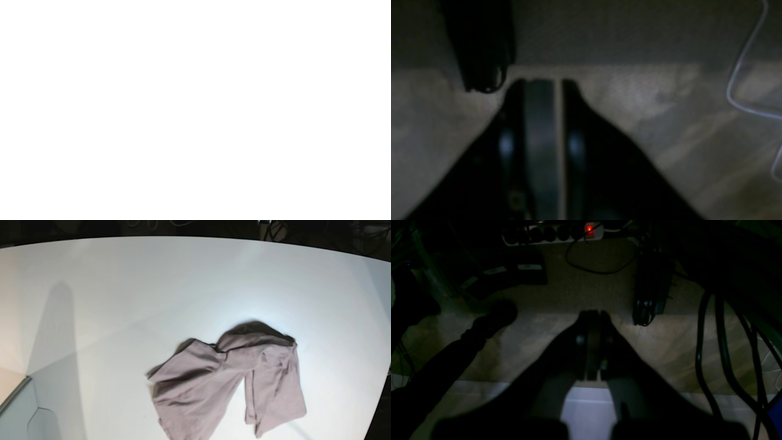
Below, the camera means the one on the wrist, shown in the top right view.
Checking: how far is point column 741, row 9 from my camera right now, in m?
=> 0.704 metres
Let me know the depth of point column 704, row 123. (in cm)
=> 87.7 centimetres
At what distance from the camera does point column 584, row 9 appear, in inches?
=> 26.2 inches
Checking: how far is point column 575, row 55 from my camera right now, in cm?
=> 72.0 centimetres
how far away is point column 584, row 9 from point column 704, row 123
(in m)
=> 0.405 metres
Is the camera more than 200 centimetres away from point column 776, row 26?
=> No
